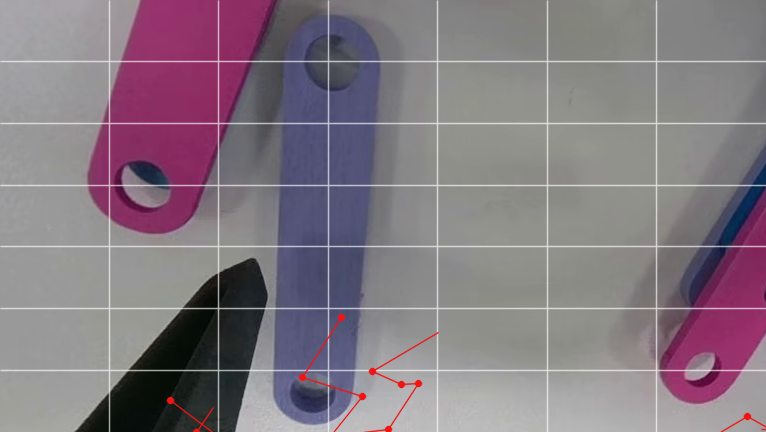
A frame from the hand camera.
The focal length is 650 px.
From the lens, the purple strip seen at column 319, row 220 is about 5.3 in away.
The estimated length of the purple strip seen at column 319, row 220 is 3.4 in.
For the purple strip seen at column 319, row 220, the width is 0.7 in.
